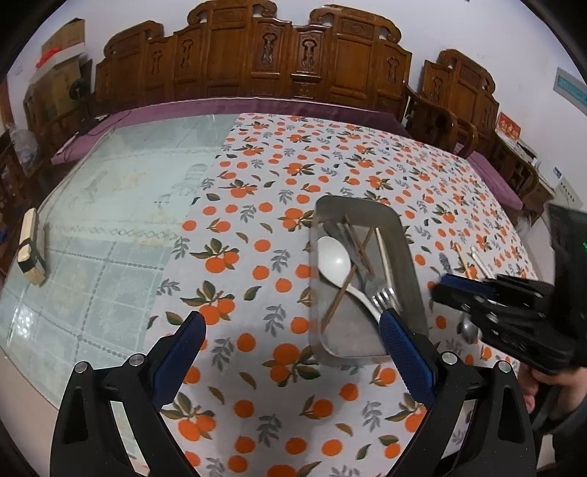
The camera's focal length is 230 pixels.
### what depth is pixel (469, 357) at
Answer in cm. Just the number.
22.4

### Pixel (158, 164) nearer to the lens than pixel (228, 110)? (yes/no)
yes

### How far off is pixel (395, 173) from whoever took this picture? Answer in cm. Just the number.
46.0

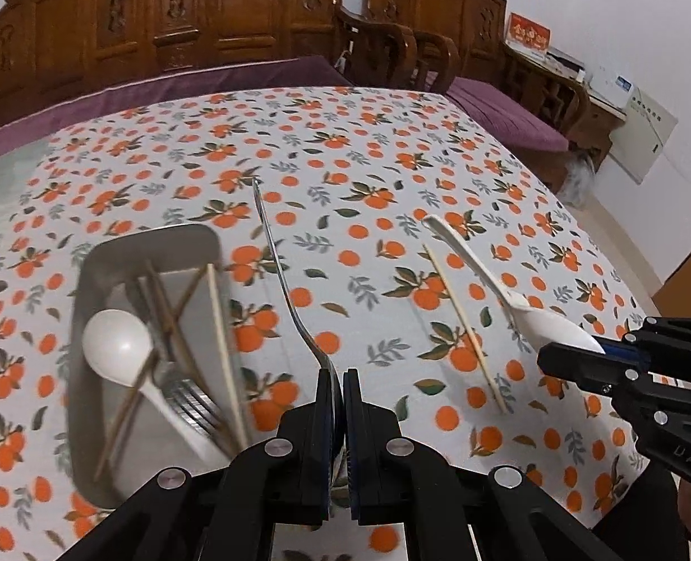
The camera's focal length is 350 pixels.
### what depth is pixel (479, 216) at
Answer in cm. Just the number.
42.0

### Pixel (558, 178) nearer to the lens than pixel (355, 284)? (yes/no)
no

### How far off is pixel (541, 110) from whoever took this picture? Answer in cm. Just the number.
114.8

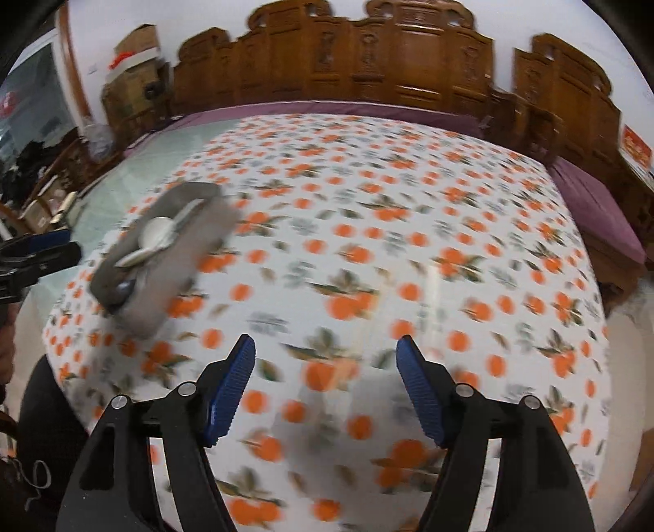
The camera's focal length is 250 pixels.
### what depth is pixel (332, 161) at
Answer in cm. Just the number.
39.6

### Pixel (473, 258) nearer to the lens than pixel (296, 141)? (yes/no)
yes

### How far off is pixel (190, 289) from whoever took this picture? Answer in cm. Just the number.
26.0

